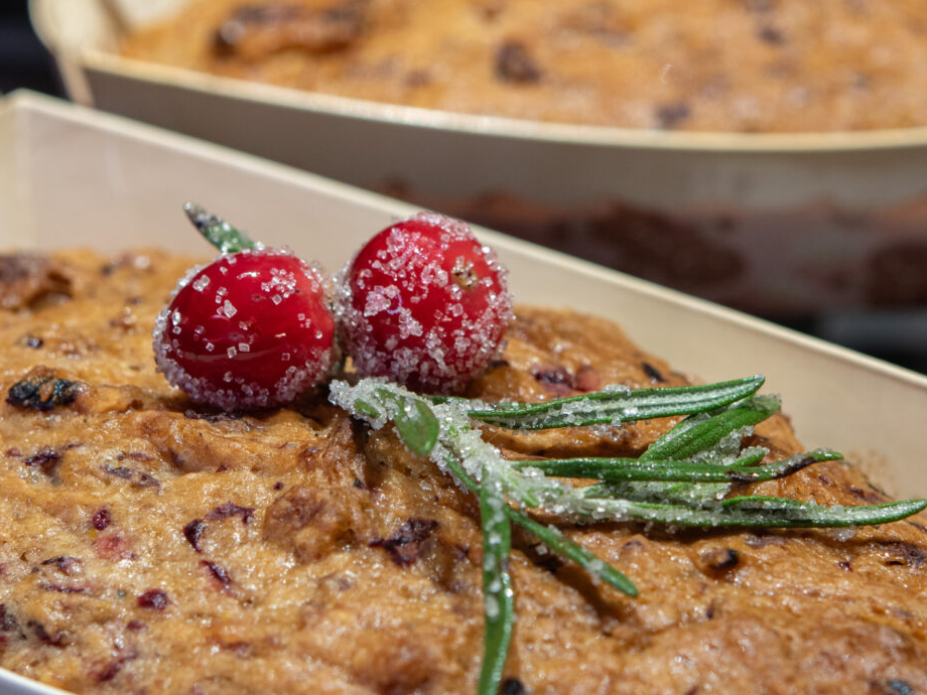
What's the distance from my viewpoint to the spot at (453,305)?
about 16.0 centimeters
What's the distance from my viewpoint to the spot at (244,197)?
about 20.9 centimeters
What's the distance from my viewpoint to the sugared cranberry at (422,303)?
about 15.9 centimeters
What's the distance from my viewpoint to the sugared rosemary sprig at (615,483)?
about 15.1 centimeters
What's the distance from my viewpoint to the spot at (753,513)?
about 15.3 centimeters
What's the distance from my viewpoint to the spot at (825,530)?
about 15.7 centimeters
